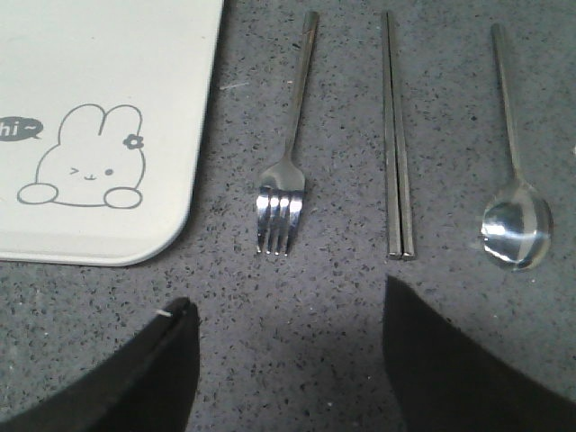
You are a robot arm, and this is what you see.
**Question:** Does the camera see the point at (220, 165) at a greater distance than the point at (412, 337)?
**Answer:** Yep.

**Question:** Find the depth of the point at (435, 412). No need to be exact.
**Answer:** Roughly 3 in.

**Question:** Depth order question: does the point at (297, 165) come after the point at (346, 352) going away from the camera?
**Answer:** Yep.

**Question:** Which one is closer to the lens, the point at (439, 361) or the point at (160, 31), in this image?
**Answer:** The point at (439, 361).

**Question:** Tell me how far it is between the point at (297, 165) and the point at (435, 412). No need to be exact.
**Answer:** Roughly 7 in.

